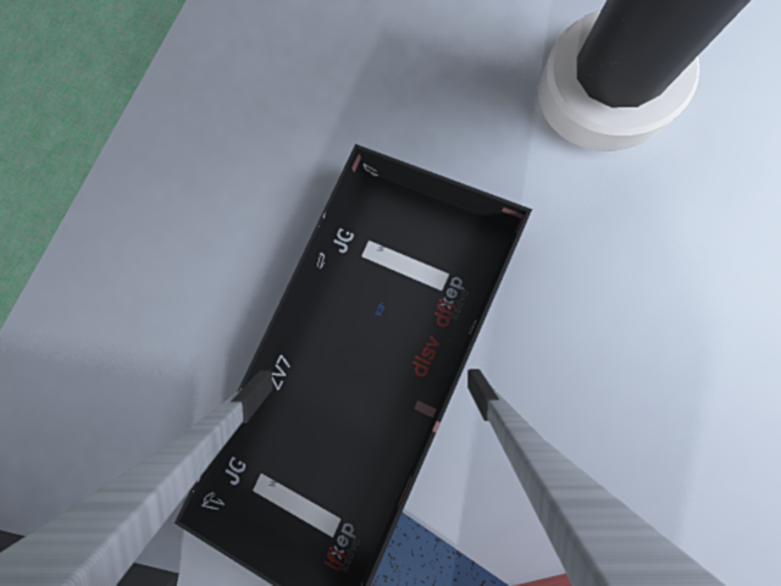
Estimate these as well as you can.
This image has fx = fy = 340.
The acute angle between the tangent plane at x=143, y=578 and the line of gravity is 0 deg.
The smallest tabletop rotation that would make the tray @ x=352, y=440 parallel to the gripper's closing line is 65 deg.
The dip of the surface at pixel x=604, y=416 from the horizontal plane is 0 deg.
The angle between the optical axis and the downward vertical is 10 deg.
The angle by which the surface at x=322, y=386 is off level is 0 deg.
